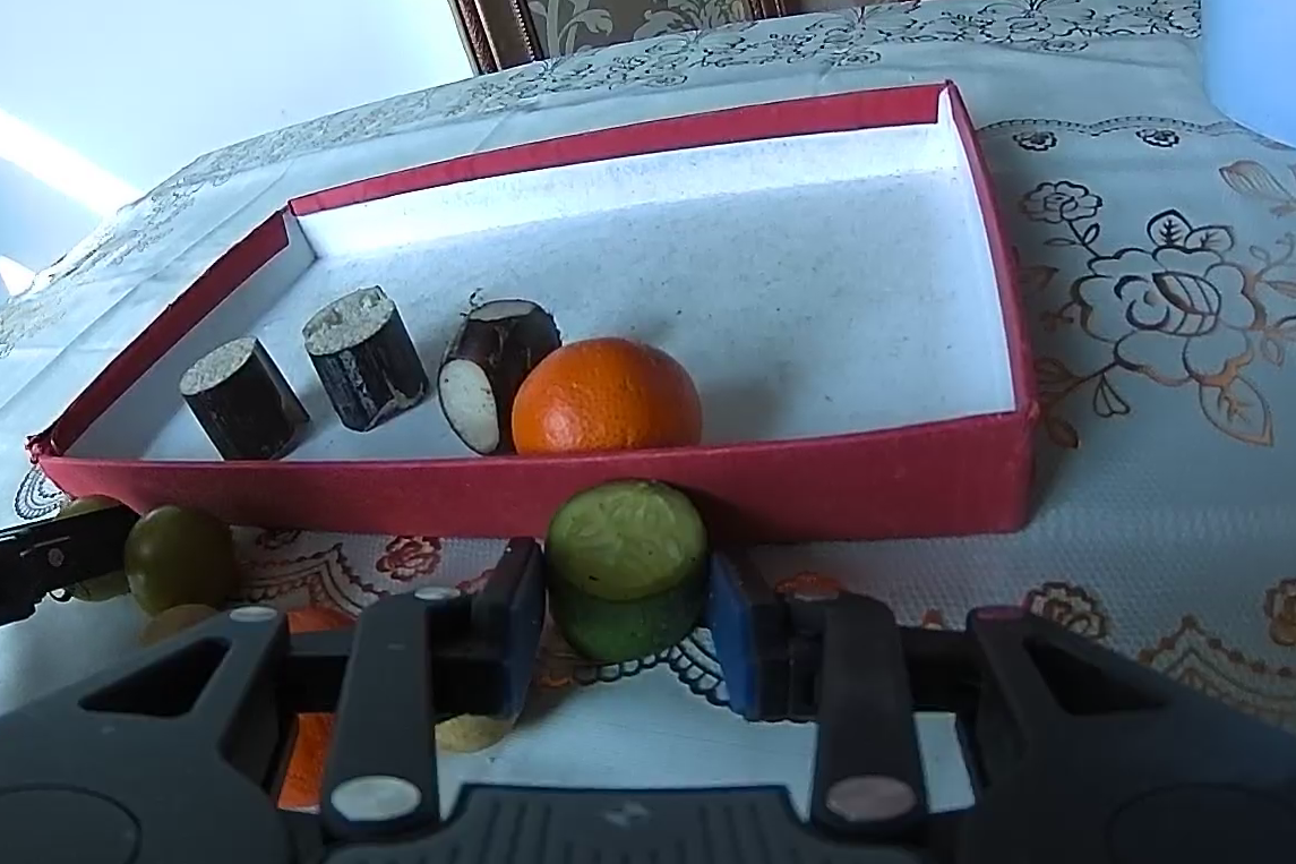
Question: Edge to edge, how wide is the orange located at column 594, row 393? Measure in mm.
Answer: 25

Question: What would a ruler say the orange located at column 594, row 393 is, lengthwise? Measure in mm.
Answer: 41

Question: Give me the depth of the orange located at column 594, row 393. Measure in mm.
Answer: 182

